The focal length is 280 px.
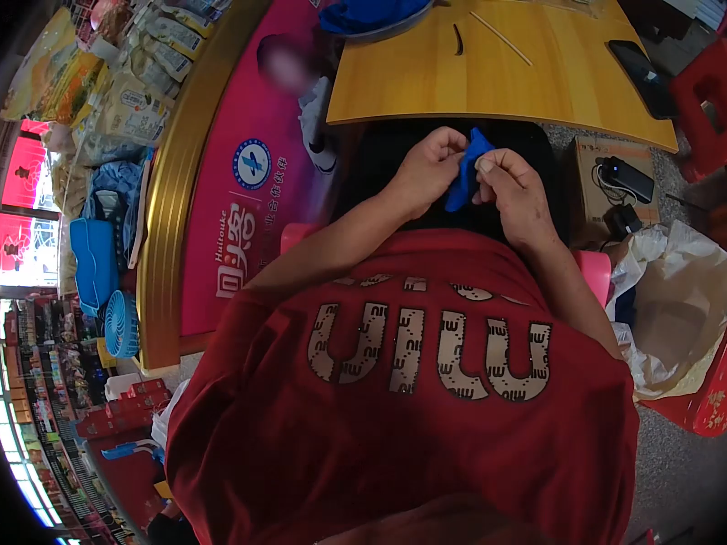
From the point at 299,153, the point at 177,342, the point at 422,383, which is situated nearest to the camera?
the point at 422,383

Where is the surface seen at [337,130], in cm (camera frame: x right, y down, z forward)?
(-7.0, -34.9, 62.5)

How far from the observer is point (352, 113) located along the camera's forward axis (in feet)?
1.298

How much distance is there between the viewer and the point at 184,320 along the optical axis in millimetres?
364

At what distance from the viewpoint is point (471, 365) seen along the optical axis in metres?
0.154

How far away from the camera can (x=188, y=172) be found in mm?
314

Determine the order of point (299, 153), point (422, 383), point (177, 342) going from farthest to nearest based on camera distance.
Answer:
1. point (299, 153)
2. point (177, 342)
3. point (422, 383)

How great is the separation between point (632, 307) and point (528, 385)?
761mm

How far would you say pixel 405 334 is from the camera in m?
0.169

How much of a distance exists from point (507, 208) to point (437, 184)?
7.4cm

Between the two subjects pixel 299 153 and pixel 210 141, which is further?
pixel 299 153

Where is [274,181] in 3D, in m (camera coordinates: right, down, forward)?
(-0.173, -0.173, 0.498)

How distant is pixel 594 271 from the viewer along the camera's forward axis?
25.4 cm

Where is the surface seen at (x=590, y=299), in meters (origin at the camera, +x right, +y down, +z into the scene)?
(0.229, 0.031, 0.215)

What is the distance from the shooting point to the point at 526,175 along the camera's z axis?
8.67 inches

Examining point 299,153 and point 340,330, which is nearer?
point 340,330

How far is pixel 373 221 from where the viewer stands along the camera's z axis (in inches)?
10.64

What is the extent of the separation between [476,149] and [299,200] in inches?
16.16

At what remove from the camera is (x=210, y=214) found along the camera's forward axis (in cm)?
38.4

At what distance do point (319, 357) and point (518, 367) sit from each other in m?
0.123

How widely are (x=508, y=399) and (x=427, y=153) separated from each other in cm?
23.1

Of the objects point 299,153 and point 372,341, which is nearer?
point 372,341

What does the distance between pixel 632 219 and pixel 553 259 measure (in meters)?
0.525
